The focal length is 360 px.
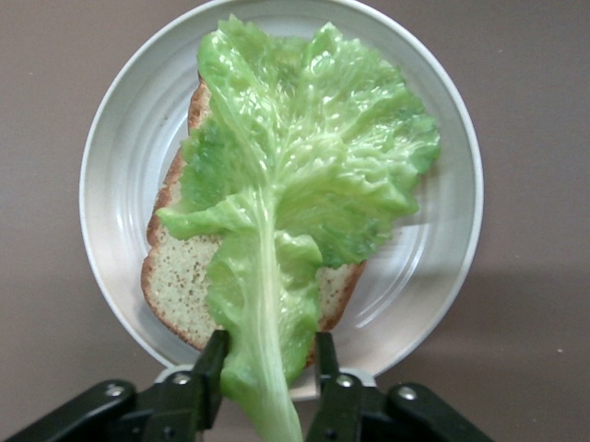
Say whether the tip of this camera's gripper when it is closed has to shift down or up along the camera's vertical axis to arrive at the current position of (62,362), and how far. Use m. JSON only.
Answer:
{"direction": "down", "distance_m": 0.028}

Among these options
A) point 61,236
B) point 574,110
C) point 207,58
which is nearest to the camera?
point 207,58

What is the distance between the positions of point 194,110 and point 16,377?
0.681 feet

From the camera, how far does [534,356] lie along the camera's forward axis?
0.177 metres

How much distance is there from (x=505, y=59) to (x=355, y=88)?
0.086 meters

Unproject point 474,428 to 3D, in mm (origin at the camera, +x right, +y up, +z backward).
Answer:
(47, -55, -93)

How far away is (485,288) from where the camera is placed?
18.1cm

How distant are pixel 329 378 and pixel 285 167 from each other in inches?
3.26

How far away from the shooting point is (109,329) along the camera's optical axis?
0.217 metres

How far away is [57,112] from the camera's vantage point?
0.734ft

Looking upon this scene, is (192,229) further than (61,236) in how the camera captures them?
No

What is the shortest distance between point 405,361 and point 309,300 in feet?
0.245

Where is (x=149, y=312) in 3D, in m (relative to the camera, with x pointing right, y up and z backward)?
(-0.080, -0.049, -0.192)

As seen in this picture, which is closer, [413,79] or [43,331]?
[413,79]

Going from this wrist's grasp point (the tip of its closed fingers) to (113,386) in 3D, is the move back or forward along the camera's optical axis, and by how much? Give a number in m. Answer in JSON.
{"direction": "back", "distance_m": 0.054}

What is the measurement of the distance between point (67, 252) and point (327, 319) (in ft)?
0.555

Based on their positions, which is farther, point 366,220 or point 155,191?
point 155,191

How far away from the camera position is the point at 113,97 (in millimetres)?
186

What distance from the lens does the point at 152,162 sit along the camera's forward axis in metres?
0.206

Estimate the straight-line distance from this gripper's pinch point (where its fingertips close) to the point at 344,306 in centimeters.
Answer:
3.9

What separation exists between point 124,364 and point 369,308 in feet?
0.497

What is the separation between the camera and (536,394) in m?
0.177

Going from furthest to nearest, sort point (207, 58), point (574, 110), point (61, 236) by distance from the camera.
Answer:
point (61, 236) → point (574, 110) → point (207, 58)

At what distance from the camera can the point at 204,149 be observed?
16.9 cm

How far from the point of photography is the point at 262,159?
0.148m

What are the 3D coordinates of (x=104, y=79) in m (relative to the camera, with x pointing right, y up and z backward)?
(-0.119, 0.088, -0.218)

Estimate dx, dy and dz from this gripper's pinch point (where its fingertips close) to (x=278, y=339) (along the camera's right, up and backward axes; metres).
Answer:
(0.004, 0.014, 0.025)
